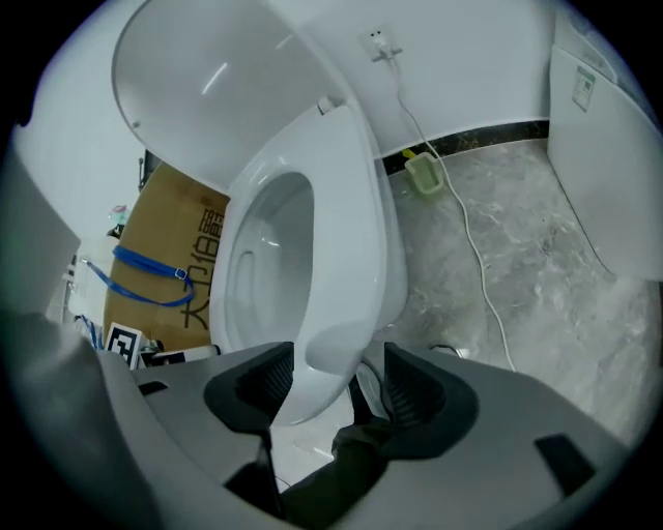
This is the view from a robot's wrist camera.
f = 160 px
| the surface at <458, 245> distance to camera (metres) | 0.386 |
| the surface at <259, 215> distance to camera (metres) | 0.304 |
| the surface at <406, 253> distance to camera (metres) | 0.471 |
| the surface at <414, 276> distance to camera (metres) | 0.439 |
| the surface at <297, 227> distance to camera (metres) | 0.371 |
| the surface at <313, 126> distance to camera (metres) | 0.171 |
